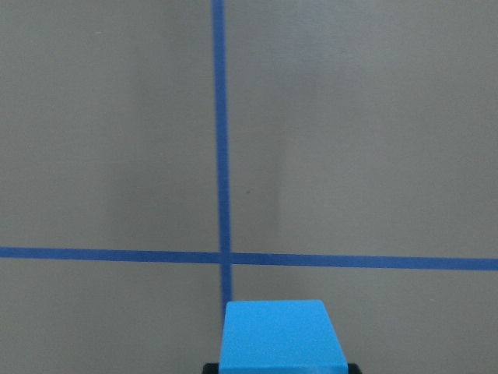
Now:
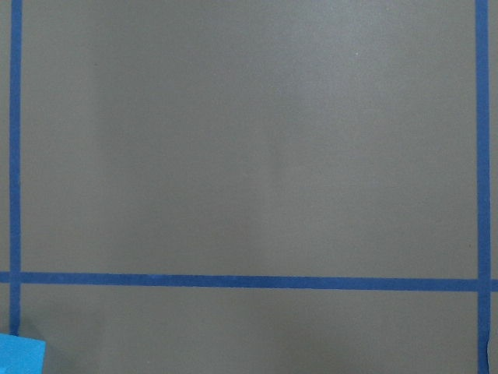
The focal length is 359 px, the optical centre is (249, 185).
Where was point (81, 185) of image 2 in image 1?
out of view
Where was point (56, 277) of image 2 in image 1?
out of view
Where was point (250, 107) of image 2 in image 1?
[1, 88]
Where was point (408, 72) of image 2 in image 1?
[145, 52]
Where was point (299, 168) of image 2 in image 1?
[48, 147]
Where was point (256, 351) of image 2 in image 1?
[20, 313]
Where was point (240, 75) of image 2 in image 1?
out of view
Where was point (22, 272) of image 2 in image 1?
out of view
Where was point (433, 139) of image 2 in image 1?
[170, 119]
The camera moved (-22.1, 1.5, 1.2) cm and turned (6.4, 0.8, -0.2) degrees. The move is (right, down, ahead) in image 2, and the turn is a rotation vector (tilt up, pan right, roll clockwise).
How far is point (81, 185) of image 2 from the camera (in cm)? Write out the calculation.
Match in image 1: out of view, so can't triangulate
Depth ~ 31.1 cm
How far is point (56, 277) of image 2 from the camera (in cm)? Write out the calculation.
Match in image 1: out of view, so can't triangulate
Depth ~ 31.1 cm
